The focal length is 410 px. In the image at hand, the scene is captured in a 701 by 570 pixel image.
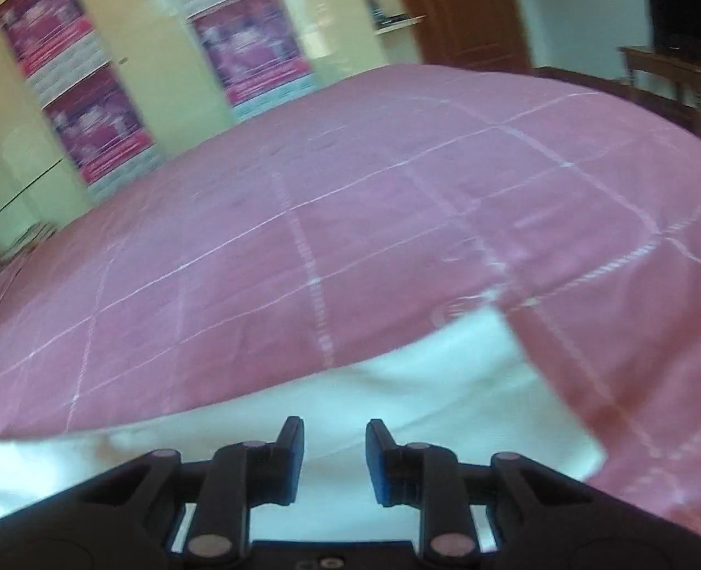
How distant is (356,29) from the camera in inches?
61.20

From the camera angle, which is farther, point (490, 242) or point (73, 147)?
point (73, 147)

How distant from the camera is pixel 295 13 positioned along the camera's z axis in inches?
57.42

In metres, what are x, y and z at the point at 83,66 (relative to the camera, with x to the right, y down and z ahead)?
(-1.091, -0.964, 1.292)

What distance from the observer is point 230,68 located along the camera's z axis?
1512 millimetres

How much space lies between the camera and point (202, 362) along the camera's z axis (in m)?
0.339

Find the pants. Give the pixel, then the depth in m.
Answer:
[443, 386], 0.225 m

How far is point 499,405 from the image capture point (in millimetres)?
203

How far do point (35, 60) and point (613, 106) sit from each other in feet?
6.497

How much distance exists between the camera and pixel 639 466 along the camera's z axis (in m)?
0.155

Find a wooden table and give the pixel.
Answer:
(686, 76)

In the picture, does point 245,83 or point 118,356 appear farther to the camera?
point 245,83

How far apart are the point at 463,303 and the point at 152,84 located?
1.695 meters

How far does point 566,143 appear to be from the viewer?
0.415 metres

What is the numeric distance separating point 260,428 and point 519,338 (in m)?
0.177

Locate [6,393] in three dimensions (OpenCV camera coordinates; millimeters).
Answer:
(-513, 142, 442)

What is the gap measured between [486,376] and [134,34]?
1816 millimetres

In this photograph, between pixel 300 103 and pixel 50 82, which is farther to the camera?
pixel 50 82

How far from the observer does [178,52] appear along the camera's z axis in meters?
1.410
